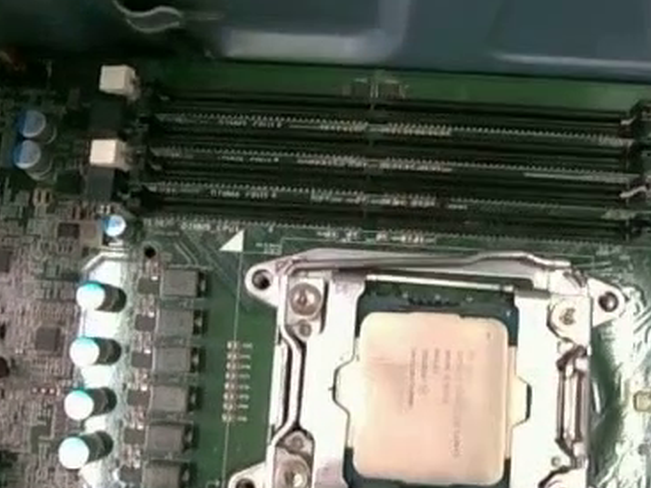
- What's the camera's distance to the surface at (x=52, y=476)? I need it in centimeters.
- The camera is 19 cm from the surface at (x=52, y=476).
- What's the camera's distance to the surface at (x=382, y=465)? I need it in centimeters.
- The camera is 18 cm from the surface at (x=382, y=465).
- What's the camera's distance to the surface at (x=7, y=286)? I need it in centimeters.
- The camera is 20 cm from the surface at (x=7, y=286).
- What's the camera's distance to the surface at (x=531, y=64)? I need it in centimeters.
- The camera is 20 cm from the surface at (x=531, y=64).
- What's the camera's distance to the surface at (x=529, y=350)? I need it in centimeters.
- The camera is 18 cm from the surface at (x=529, y=350).
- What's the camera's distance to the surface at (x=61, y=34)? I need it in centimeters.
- The camera is 20 cm from the surface at (x=61, y=34).
